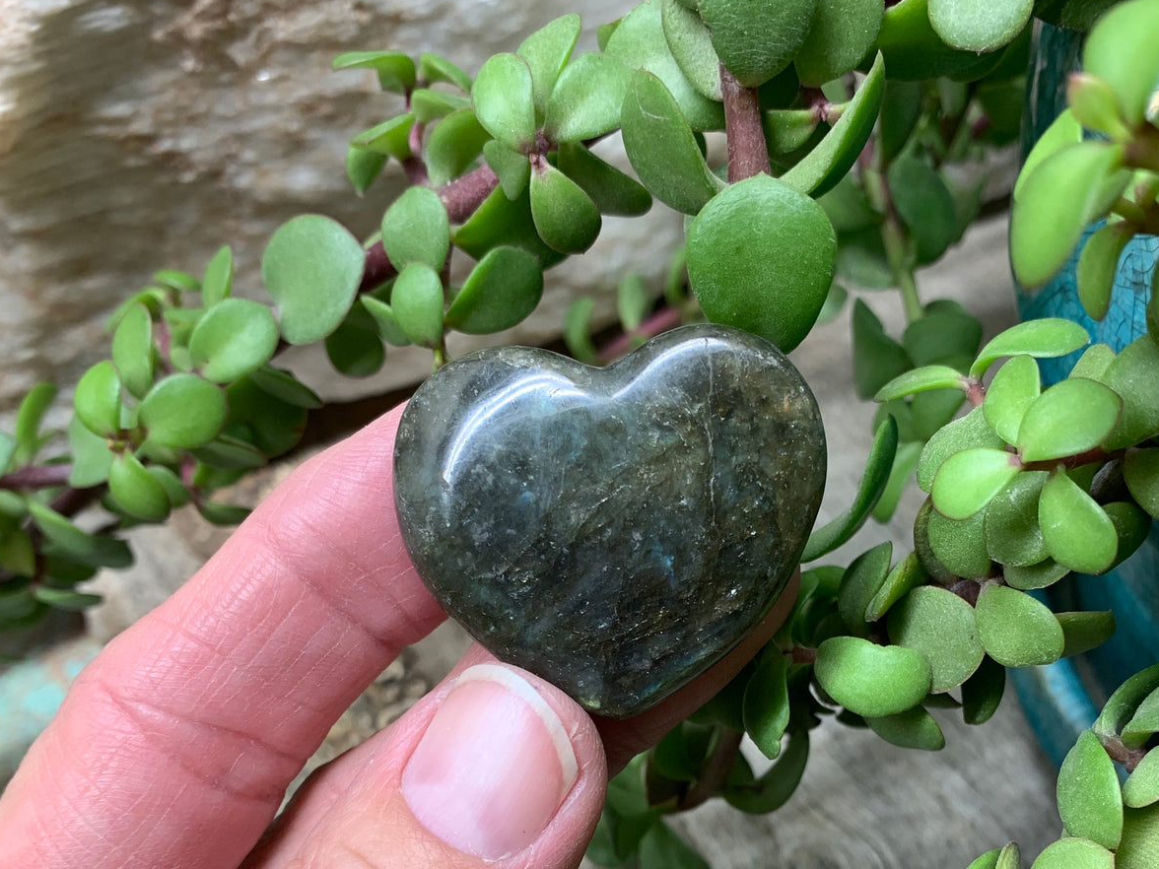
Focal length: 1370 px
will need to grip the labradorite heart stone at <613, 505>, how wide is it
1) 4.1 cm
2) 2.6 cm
1) 4.1 cm
